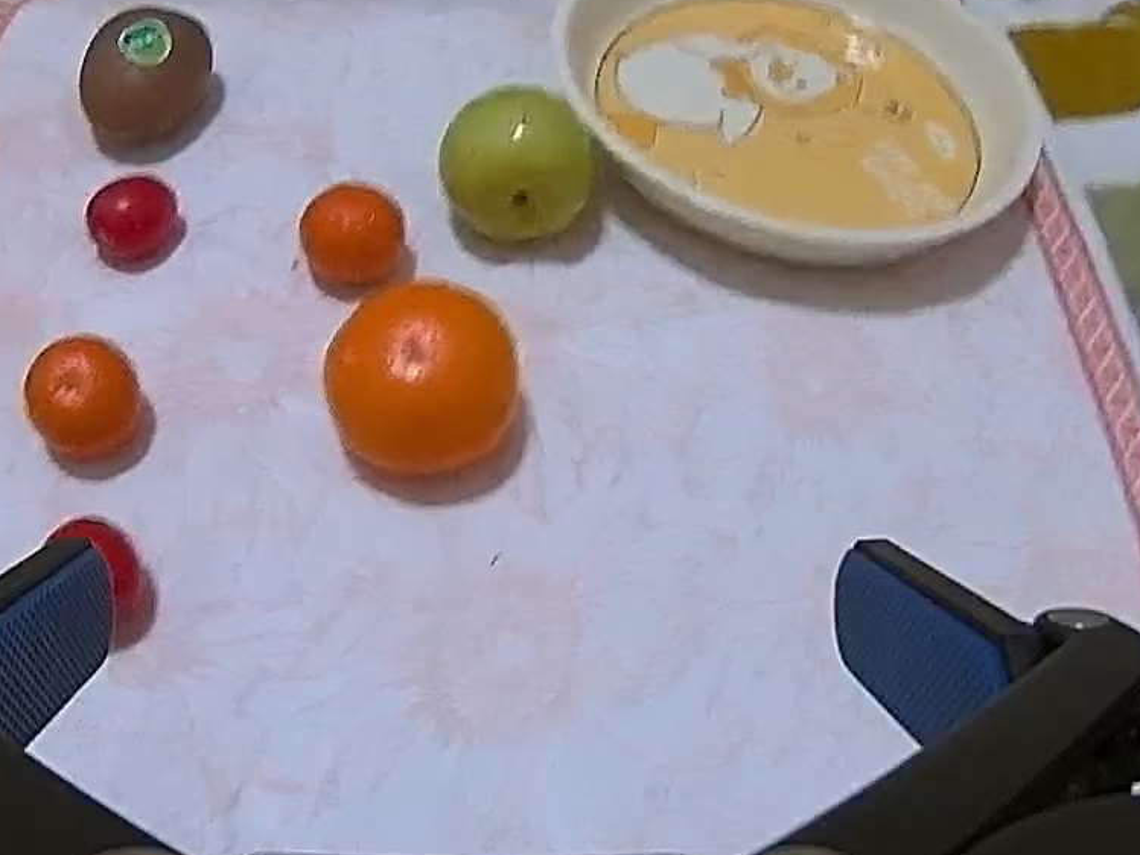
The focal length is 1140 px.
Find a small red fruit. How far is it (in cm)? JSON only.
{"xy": [131, 219], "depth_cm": 38.7}
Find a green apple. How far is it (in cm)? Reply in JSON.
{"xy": [512, 151], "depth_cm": 38.1}
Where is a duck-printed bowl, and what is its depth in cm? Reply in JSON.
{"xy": [808, 102], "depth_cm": 45.7}
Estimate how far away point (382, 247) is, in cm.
37.9
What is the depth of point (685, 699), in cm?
29.4
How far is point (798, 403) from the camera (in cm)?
36.1
